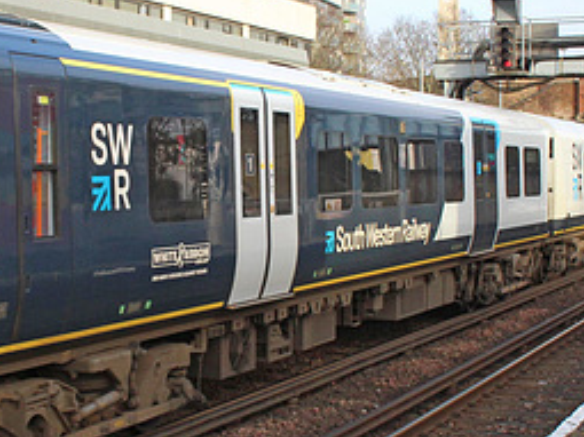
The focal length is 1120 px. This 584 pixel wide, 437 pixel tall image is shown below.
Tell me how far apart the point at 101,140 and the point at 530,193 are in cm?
1149

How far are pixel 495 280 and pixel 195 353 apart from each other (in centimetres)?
829

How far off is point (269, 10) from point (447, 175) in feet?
72.5

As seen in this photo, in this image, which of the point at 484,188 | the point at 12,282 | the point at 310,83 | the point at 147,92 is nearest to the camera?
the point at 12,282

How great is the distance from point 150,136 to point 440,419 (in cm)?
373

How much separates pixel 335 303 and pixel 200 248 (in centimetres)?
331

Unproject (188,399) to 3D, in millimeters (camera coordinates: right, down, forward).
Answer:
(-853, 1496, 9190)

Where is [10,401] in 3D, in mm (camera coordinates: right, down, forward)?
(-1830, 1193, 7128)

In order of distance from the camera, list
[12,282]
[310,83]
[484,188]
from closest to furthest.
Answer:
[12,282] → [310,83] → [484,188]

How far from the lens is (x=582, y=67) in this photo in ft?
104

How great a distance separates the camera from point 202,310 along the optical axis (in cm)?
892

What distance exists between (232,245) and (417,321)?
748cm

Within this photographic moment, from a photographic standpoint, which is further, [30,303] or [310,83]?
[310,83]

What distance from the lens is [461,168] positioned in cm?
1467

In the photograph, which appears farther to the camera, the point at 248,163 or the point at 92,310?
the point at 248,163

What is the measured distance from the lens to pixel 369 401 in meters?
10.6

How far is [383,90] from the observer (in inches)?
521

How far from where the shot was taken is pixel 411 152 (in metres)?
13.0

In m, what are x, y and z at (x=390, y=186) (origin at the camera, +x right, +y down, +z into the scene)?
(1.06, -0.35, 12.31)

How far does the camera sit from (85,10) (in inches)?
537

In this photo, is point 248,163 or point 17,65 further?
point 248,163

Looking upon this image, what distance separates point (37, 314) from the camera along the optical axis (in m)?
6.95

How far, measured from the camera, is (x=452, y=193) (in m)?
14.3
